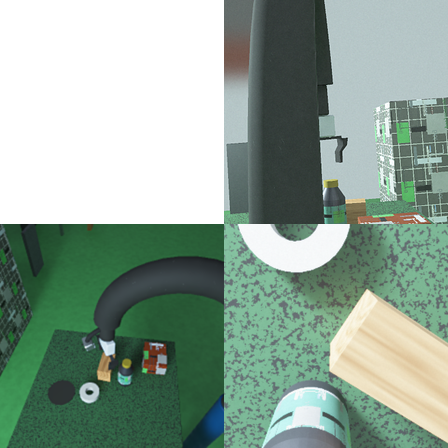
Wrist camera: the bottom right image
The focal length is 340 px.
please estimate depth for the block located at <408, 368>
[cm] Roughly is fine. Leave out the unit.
19
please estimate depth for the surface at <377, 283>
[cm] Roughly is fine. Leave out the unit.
24
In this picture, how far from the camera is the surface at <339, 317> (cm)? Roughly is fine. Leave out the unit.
25
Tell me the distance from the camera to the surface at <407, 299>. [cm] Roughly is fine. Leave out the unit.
24
